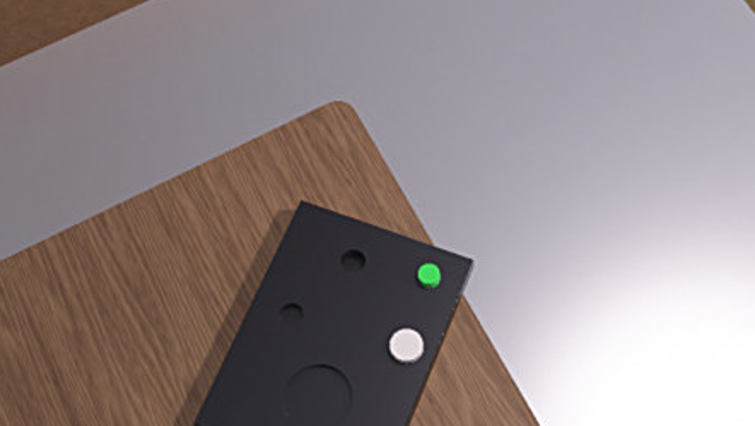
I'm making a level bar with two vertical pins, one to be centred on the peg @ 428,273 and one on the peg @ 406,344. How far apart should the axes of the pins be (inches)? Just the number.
2.0
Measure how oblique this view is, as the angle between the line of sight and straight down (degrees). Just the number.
26
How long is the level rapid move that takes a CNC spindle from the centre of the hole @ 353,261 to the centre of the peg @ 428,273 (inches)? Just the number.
2.1
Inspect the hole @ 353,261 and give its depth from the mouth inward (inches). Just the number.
0.5
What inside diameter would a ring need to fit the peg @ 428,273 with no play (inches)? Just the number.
0.6
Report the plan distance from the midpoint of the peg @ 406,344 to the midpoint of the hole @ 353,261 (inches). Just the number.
2.9
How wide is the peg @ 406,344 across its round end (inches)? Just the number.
0.8
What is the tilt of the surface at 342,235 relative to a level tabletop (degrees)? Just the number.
0
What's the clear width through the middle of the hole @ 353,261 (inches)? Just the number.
0.7
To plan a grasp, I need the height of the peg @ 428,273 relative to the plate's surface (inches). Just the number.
0.3
